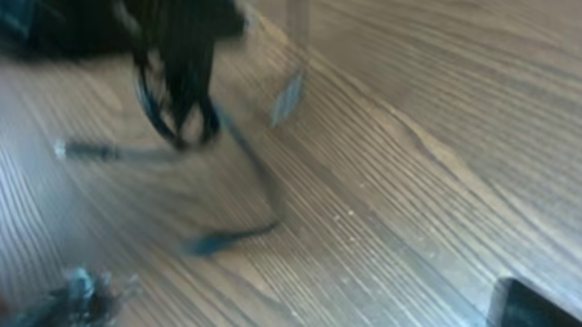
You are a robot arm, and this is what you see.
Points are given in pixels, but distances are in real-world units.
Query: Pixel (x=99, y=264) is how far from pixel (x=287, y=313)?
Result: 17.6 centimeters
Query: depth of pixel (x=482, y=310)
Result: 31.6 centimeters
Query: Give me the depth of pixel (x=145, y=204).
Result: 44.2 centimeters
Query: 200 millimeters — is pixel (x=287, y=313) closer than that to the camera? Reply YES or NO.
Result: NO
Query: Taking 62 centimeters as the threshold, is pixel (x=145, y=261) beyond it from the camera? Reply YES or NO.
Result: NO
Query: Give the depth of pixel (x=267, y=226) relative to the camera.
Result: 39.3 centimeters
